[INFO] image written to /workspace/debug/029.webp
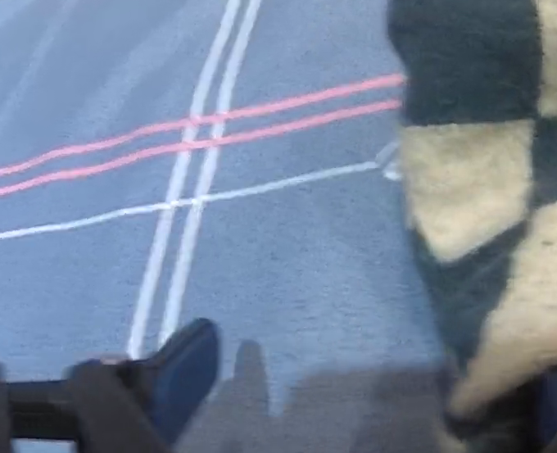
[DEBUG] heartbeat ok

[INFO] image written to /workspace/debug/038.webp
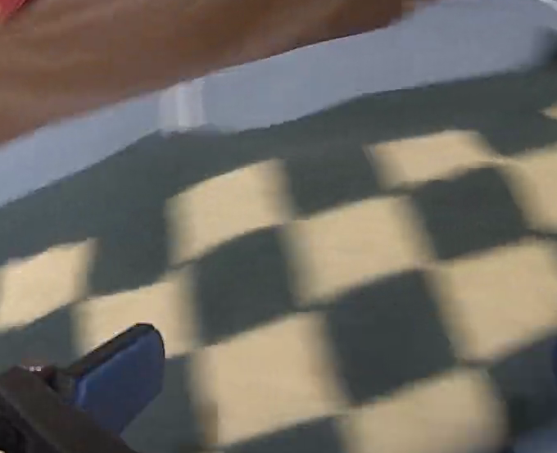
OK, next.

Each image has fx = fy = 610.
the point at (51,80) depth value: 102.2 cm
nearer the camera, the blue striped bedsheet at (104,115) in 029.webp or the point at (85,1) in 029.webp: the blue striped bedsheet at (104,115) in 029.webp
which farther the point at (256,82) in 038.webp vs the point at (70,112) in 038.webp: the point at (70,112) in 038.webp
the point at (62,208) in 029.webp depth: 26.2 cm
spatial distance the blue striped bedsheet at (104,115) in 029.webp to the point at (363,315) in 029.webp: 17.4 cm
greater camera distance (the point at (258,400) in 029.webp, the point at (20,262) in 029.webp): the point at (20,262) in 029.webp
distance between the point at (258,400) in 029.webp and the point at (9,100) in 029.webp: 25.3 cm
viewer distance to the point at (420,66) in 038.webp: 38.8 cm
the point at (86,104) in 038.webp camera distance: 105.9 cm
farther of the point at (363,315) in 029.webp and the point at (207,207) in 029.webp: the point at (207,207) in 029.webp
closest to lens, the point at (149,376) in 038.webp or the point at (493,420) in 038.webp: the point at (149,376) in 038.webp
